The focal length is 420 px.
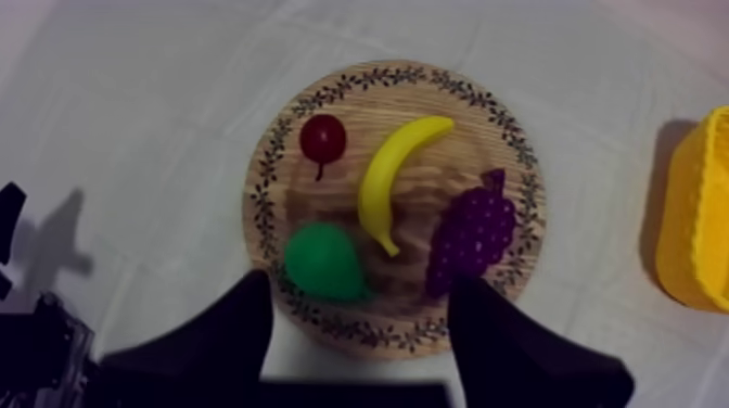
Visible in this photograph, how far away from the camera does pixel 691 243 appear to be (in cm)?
30.4

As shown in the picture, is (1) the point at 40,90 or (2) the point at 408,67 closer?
(2) the point at 408,67

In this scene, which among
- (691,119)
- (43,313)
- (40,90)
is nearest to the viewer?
(43,313)

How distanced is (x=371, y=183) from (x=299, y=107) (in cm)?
12.4

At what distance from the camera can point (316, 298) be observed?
39.8 cm

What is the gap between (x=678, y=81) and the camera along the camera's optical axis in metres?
0.44

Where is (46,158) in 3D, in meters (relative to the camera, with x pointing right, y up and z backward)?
(-0.462, 0.065, -0.453)

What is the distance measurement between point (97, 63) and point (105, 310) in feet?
1.12

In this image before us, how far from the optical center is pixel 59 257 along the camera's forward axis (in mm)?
426

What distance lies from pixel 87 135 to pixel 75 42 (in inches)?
7.03

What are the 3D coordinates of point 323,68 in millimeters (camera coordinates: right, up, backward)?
(-60, 154, -456)

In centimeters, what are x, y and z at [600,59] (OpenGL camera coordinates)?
(27.8, 18.3, -45.0)

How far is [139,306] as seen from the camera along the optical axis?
0.41m

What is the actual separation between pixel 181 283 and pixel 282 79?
0.25 meters

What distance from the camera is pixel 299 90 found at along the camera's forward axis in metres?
0.45

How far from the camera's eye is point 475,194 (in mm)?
376

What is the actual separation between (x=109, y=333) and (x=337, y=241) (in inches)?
12.06

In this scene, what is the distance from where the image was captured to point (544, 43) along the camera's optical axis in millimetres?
455

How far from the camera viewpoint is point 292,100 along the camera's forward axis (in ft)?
1.44

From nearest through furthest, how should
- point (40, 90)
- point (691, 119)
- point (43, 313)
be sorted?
point (43, 313)
point (691, 119)
point (40, 90)

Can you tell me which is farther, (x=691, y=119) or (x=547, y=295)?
(x=691, y=119)

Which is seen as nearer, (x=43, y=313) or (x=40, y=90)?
(x=43, y=313)

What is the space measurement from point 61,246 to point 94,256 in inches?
2.55
